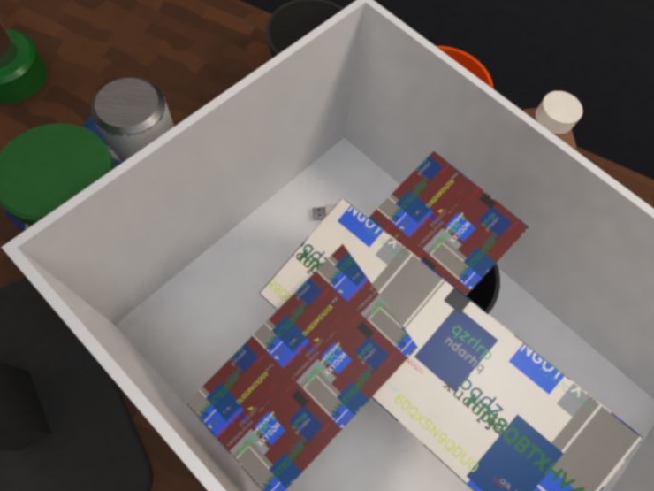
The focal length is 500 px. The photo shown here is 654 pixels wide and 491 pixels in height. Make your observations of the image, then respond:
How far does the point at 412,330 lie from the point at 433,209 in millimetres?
72

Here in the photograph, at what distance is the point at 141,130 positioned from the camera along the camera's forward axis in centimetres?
36.2

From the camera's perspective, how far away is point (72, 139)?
347mm

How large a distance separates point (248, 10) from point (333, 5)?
149 mm

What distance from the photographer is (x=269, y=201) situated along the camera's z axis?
1.606 feet

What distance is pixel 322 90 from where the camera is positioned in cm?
41.8

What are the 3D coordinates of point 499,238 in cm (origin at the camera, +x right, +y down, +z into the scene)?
(9.8, -0.4, 28.3)

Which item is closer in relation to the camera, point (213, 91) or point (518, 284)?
point (518, 284)

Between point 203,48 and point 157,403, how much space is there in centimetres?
43.1

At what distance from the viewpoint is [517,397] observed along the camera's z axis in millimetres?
257

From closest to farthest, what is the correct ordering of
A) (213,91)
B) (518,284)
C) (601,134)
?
(518,284), (213,91), (601,134)

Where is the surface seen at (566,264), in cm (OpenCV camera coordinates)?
(19.3, 1.5, 40.2)

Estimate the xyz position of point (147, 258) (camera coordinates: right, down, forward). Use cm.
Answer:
(-14.2, 1.0, 39.4)

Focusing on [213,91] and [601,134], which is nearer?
[213,91]

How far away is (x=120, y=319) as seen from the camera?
1.417ft

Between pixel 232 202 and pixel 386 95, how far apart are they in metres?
0.16

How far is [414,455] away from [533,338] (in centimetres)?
15.2

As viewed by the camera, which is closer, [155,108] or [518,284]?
[155,108]

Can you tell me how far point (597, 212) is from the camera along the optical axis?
0.34m

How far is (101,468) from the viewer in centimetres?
37.9

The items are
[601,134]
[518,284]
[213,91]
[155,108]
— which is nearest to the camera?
[155,108]

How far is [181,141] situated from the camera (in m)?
0.32

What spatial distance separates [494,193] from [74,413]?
0.38 m
